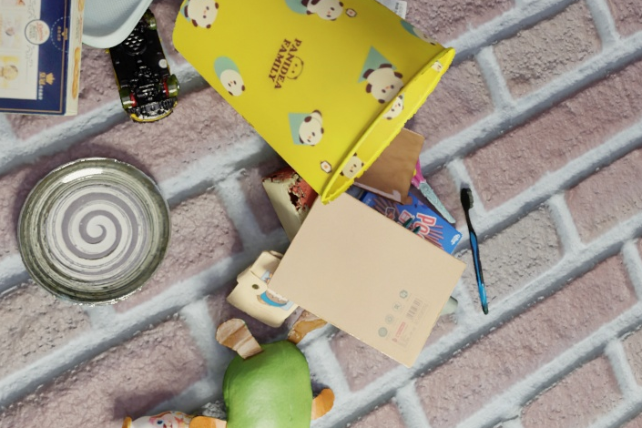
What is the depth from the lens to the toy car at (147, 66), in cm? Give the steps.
Opposite edges: (137, 23), (170, 114)
Actual size parallel to the image plane ≈ 11.7 cm
Size in pixels = sqrt((170 - 137)^2 + (114 - 23)^2) = 97 px
Focal length ≈ 840 px
Depth = focal length * actual size / size in pixels = 840 * 11.7 / 97 = 101.3 cm
